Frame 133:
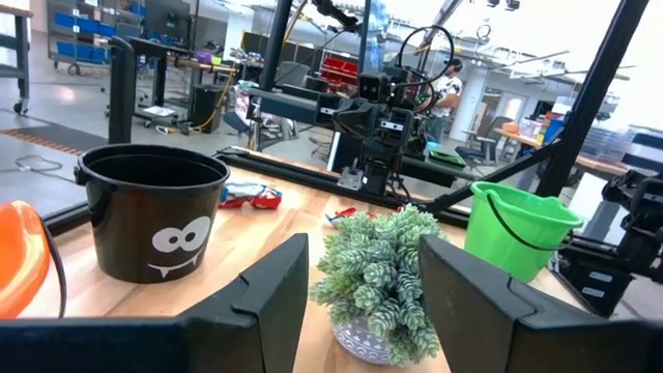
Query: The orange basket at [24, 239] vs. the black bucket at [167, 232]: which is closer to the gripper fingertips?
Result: orange basket
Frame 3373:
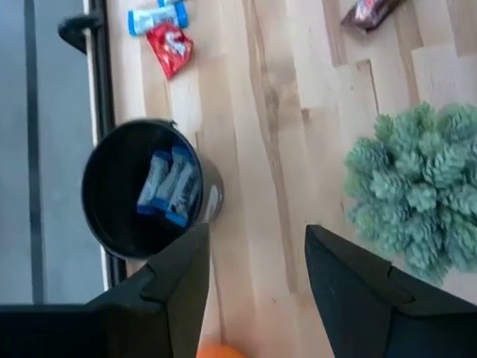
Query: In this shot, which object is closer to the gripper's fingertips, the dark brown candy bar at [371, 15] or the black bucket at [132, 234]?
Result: black bucket
